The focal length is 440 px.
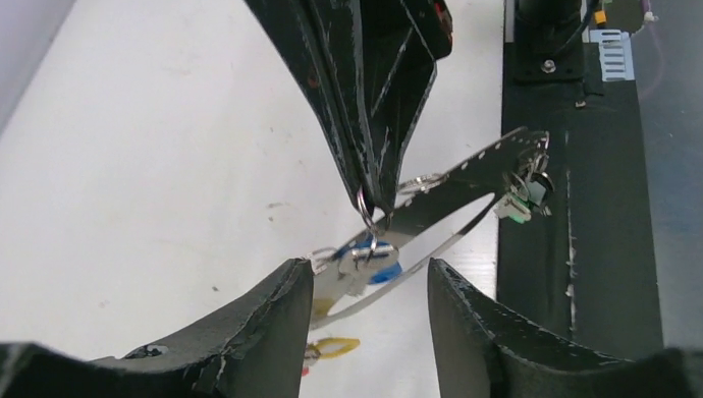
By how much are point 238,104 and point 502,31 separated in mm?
325

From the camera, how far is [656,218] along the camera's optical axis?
1.216 feet

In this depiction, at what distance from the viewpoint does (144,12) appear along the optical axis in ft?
2.28

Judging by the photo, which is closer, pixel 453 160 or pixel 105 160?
pixel 453 160

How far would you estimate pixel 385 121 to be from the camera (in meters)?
0.19

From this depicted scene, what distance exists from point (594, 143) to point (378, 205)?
33.3cm

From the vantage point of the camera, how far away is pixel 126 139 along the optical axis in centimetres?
58.6

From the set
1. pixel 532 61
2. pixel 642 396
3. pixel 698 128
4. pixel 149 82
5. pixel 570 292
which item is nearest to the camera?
pixel 642 396

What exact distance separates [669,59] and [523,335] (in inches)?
19.15

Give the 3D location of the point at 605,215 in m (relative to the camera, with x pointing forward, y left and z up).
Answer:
(0.382, -0.227, -0.014)

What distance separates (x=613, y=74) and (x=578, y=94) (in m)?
0.04

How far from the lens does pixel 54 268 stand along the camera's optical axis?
1.733 ft

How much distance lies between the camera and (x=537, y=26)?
47.4 cm

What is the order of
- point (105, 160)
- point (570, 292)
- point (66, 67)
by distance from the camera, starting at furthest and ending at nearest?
point (66, 67) > point (105, 160) > point (570, 292)

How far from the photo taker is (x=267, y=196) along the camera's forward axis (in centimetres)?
48.9

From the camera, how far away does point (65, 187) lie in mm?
579

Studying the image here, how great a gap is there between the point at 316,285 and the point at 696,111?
16.49 inches

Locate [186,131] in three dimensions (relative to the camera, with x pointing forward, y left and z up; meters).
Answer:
(0.562, 0.204, 0.083)

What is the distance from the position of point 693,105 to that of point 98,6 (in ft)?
2.75

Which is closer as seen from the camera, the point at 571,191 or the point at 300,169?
the point at 571,191

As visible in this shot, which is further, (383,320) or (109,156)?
(109,156)

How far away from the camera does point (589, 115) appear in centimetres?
42.7

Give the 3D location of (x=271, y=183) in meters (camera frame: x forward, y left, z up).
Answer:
(0.495, 0.087, 0.016)
